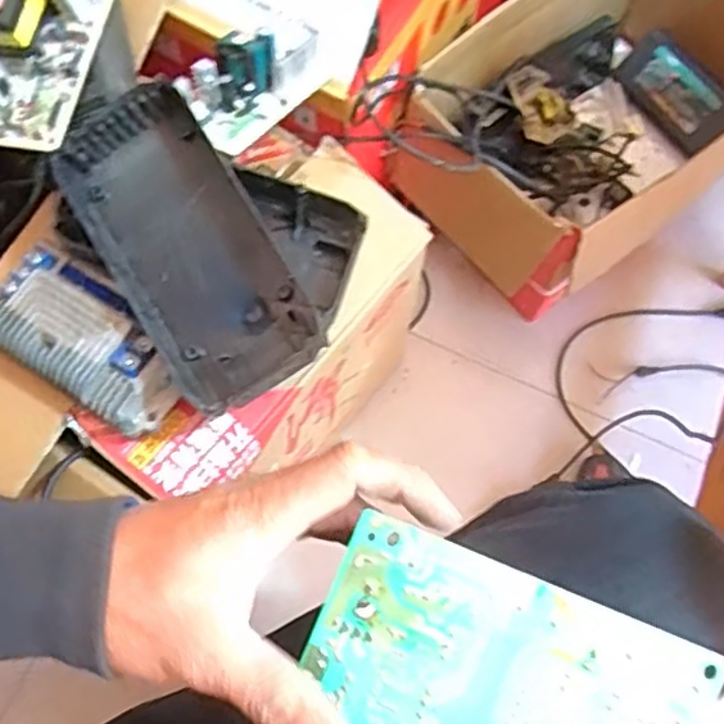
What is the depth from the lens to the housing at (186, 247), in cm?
52.1
